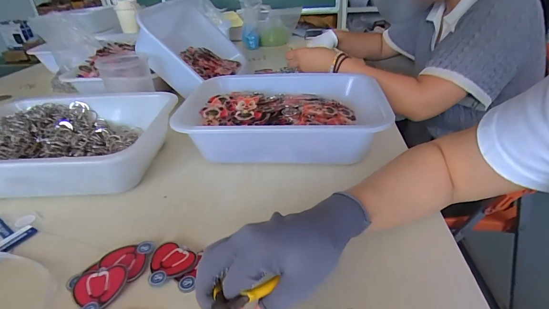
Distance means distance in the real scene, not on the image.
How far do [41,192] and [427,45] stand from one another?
952 millimetres

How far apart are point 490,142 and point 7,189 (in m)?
0.597

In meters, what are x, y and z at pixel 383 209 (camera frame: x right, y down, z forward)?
(0.106, 0.053, 0.304)

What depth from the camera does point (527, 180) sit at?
0.283 m

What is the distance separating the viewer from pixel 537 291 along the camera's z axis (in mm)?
775

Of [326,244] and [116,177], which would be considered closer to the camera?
[326,244]

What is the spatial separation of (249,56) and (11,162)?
822 mm

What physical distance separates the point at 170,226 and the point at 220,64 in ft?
1.850

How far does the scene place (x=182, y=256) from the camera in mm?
339

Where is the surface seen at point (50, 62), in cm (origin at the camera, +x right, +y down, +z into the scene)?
(-69.6, -28.7, 96.8)

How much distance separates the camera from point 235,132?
1.421 feet

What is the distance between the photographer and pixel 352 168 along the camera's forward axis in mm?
473

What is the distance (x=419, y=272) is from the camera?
314 mm

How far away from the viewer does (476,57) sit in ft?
1.831

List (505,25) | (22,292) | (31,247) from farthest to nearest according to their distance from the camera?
(505,25), (31,247), (22,292)

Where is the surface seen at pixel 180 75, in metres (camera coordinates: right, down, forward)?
(-0.197, -0.166, 0.652)

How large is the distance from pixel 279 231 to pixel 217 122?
0.311 metres

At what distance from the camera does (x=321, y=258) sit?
246 millimetres

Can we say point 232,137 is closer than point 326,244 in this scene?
No

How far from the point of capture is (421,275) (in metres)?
0.308

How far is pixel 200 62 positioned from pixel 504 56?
2.204 feet

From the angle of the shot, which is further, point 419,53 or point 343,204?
point 419,53

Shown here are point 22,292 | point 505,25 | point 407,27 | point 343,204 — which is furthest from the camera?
point 407,27
